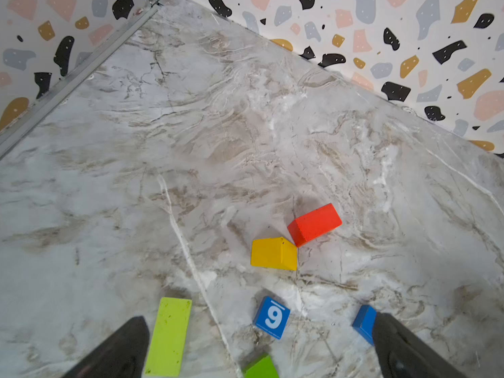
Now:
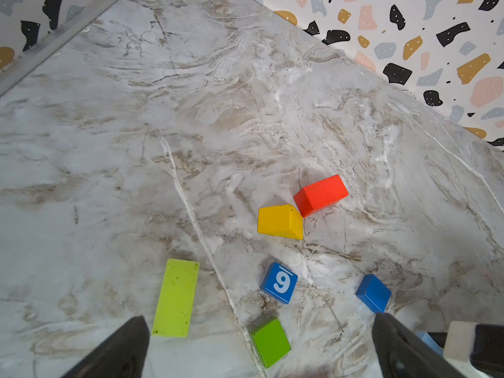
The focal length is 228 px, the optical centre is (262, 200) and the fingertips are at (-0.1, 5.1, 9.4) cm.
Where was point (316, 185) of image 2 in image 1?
[308, 215]
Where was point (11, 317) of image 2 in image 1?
[16, 358]
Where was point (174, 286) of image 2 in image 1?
[167, 324]
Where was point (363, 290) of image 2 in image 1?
[359, 321]
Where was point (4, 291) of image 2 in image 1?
[11, 333]
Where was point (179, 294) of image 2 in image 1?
[171, 333]
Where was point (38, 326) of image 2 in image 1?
[40, 367]
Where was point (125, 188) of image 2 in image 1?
[123, 227]
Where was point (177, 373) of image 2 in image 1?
out of view
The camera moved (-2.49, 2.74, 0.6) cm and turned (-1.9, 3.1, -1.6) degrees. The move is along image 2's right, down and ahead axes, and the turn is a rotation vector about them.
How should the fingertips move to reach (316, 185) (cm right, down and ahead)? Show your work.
In image 1: (308, 215)
Lens distortion: small, but non-square pixels can throw off triangulation
Depth: about 28.1 cm
Right of the camera: about 6.7 cm
Down from the camera: about -1.7 cm
From the fingertips = (right, down, depth) - fingertips = (6.7, -1.7, 28.1) - (-0.1, 5.1, 9.4) = (6.8, -6.8, 18.7) cm
Between the fingers? no
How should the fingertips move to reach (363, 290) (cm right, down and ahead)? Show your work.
In image 1: (359, 321)
Lens distortion: small
Corrected for the turn = (359, 321) rotated by (1.9, -3.1, 1.6) degrees = (340, 312)
Parallax in x = 340 - 363 = -23 px
Pixels from centre = 340 - 262 = 78 px
Depth = (focal length * move right - pixels from centre * move ahead) / parallax = (228 * (-2.49) - 78 * 0.6) / (-23) = (-567.72 - 46.8) / (-23) = -614.52 / (-23) = 26.7 cm
Right of the camera: about 11.8 cm
Down from the camera: about 9.8 cm
From the fingertips = (right, down, depth) - fingertips = (11.8, 9.8, 26.7) - (-0.1, 5.1, 9.4) = (11.9, 4.7, 17.3) cm
Between the fingers? no
